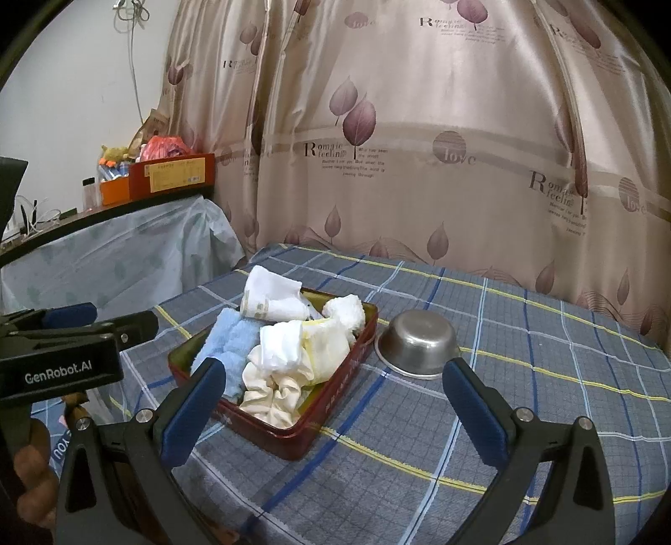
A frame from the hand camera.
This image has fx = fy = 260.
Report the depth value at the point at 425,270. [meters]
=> I'd say 0.586 m.
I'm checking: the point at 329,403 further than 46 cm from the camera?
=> No.
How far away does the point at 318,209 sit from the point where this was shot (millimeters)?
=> Close to 720 mm.
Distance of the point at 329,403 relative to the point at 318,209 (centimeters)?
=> I get 58.6 cm.
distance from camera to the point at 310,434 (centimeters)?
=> Roughly 20.7 cm from the viewpoint.
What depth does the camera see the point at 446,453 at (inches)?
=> It's about 7.7 in away.
